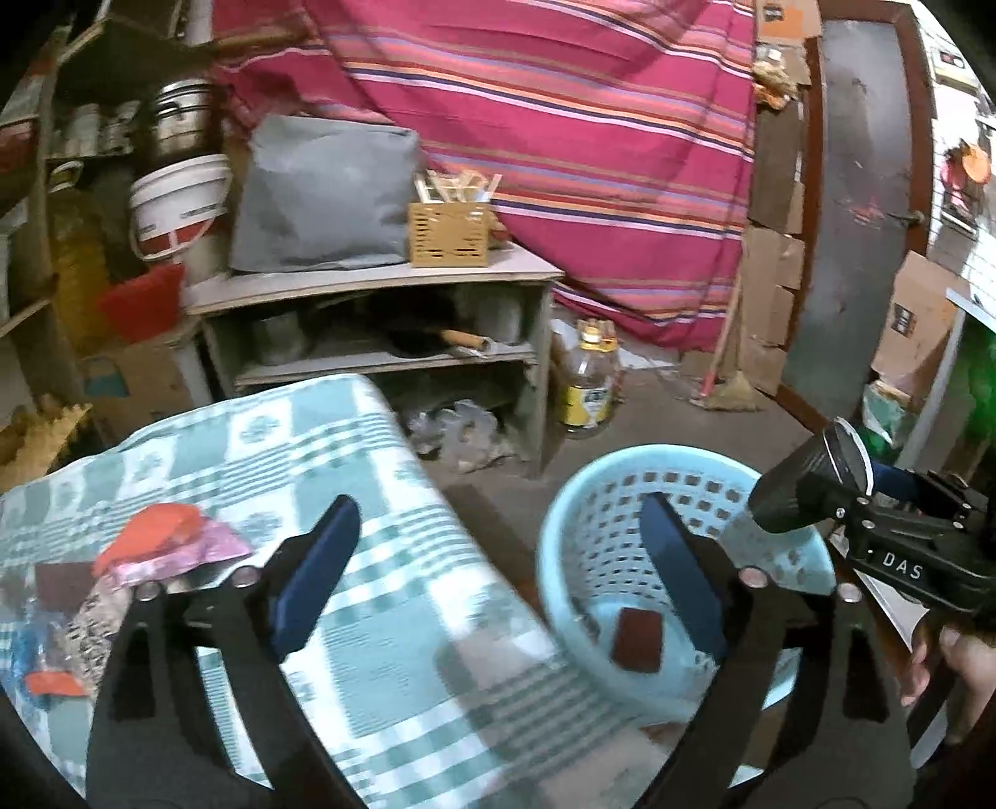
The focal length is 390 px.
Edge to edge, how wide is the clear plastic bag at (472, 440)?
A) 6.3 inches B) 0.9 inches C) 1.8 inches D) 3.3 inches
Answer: A
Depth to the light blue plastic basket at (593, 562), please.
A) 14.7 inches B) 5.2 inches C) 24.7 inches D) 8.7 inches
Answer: A
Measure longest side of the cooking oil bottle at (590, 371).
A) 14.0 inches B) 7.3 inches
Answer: A
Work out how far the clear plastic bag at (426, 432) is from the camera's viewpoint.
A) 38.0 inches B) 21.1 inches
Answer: A
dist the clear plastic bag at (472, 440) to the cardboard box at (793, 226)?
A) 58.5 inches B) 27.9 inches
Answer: A
